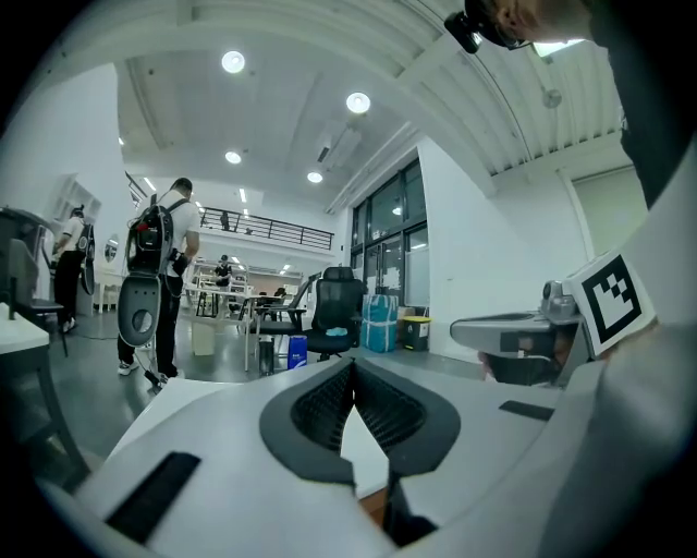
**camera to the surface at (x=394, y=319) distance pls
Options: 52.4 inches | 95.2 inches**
95.2 inches

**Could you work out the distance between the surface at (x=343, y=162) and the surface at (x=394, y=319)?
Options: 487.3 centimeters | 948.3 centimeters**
487.3 centimeters

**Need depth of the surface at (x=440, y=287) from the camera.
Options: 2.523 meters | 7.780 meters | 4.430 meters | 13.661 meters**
2.523 meters

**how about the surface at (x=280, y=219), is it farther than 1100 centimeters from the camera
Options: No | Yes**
No

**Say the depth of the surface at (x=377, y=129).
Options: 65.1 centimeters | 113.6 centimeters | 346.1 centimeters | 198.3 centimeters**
346.1 centimeters

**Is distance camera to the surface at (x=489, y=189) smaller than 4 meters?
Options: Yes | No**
Yes

